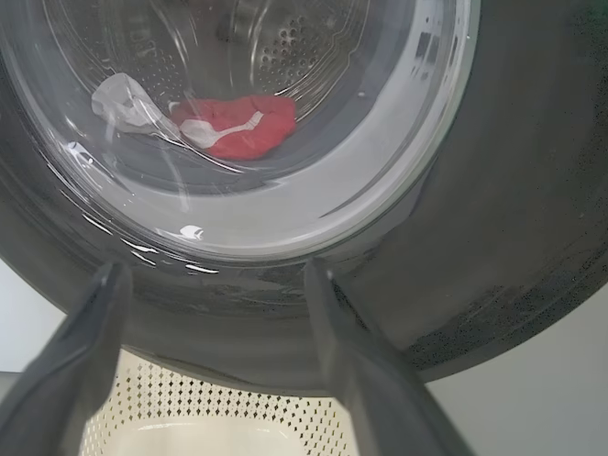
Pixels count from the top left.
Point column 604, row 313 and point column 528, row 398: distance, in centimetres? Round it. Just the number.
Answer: 43
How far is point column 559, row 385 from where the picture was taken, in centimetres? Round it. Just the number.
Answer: 84
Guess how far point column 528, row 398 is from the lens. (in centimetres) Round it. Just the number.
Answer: 79
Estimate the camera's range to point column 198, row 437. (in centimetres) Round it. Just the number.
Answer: 53
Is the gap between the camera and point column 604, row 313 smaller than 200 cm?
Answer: Yes.
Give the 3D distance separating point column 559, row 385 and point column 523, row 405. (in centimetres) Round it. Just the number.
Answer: 11
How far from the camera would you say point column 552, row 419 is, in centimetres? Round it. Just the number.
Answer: 77
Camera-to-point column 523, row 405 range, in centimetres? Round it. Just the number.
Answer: 77
